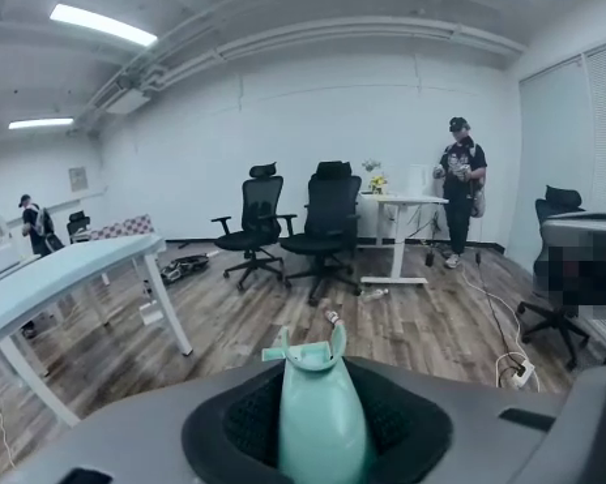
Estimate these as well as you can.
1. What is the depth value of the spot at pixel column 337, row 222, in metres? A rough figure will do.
Depth: 1.70 m.
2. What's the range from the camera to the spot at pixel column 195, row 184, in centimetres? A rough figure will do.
I'd say 304 cm.
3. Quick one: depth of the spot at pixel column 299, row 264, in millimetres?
Its depth is about 2151 mm.
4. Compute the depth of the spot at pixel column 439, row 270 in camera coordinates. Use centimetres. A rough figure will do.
About 171 cm.
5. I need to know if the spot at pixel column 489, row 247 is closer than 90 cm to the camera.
no
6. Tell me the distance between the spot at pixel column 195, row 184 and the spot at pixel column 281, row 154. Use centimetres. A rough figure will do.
Around 157 cm, point to point.
